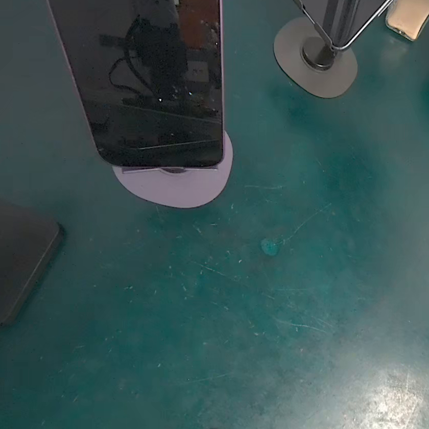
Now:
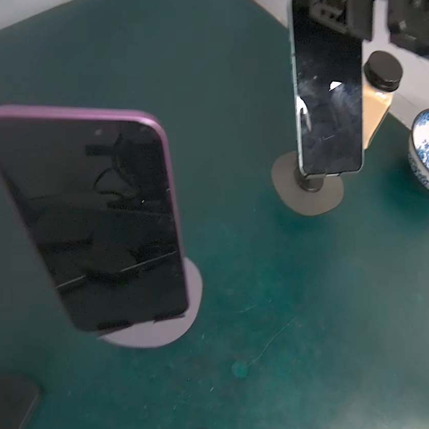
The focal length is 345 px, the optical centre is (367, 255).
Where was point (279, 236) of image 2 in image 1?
[316, 116]
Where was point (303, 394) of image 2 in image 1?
[333, 282]
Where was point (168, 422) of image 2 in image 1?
[194, 286]
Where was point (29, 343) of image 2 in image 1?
[47, 181]
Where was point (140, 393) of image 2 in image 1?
[165, 252]
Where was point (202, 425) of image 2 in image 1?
[229, 295]
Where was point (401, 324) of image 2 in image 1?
out of view
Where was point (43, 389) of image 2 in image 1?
[63, 231]
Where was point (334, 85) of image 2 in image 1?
out of view
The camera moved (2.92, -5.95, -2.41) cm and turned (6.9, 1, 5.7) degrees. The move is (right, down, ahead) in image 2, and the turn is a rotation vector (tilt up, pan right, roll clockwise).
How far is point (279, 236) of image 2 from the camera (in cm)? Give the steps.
Match in image 1: (316, 116)
Lens distortion: small, but non-square pixels can throw off triangulation
Depth ~ 37.0 cm
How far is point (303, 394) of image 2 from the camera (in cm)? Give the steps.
Match in image 1: (333, 282)
Lens distortion: small, but non-square pixels can throw off triangulation
Depth ~ 32.0 cm
